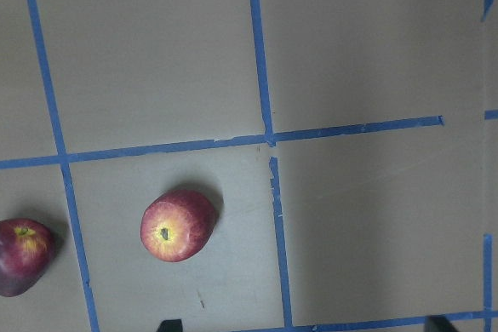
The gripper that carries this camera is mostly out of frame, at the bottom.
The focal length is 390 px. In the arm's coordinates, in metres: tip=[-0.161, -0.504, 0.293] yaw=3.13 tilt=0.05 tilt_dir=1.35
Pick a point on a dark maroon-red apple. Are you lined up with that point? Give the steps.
Dark maroon-red apple: pixel (178, 223)
Spot straight below the gripper: (285, 192)
Gap right in the picture: about -0.111 m
Gap up in the picture: about -0.018 m
Picture right, in the arm's axes = (cos(yaw), sin(yaw)) = (cos(3.13), sin(3.13)) = (-1.000, 0.012)
Picture up, in the arm's axes = (-sin(yaw), cos(yaw)) = (-0.012, -1.000)
Move = gap right * picture right + gap up * picture up = -0.111 * (-1.000, 0.012) + (-0.018) * (-0.012, -1.000) = (0.111, 0.017) m
Goal = tip + move = (-0.161, -0.504) + (0.111, 0.017) = (-0.050, -0.487) m
Distance to move = sqrt(0.111^2 + 0.017^2) = 0.112 m
Lined up (within 0.02 m)? 0.112 >= 0.02, so no
